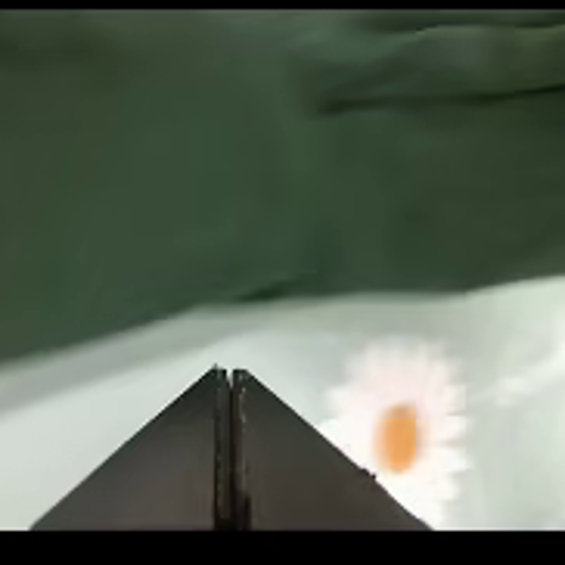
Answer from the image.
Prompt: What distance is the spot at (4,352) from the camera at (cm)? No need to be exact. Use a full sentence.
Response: The spot at (4,352) sits 29 cm from the camera.

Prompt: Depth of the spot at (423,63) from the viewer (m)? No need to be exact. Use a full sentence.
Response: The spot at (423,63) sits 0.43 m from the camera.

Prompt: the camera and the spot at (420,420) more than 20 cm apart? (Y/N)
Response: Y.

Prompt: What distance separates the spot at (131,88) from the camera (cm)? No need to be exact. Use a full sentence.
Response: From where the picture was taken, the spot at (131,88) is about 32 cm away.

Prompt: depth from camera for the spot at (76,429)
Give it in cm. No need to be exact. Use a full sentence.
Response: From the lens, the spot at (76,429) is about 31 cm away.

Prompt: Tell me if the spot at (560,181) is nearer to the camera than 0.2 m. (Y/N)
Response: N.

